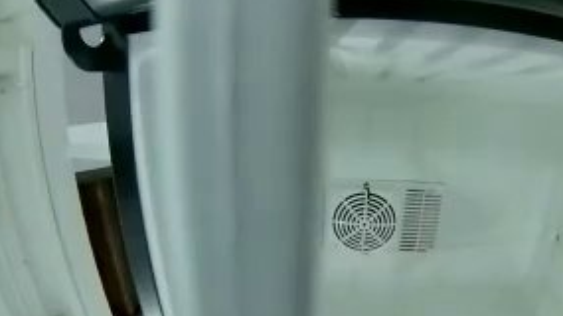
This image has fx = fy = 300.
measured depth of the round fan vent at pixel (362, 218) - 36 centimeters
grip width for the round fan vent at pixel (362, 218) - 8 centimeters
